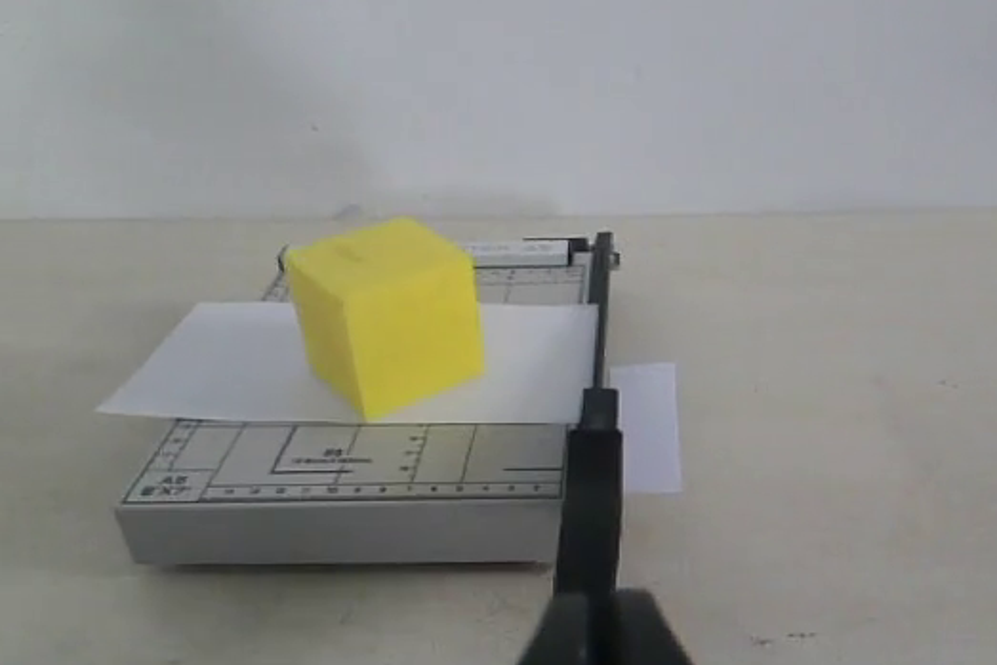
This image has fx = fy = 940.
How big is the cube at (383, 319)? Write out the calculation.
True size: about 8.3 cm
Edges: (303, 341), (476, 294)
Apparent size = sqrt((476 - 303)^2 + (341 - 294)^2) = 179 px
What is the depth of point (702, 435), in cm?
44.8
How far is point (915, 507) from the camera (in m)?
0.40
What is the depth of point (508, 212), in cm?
67.5
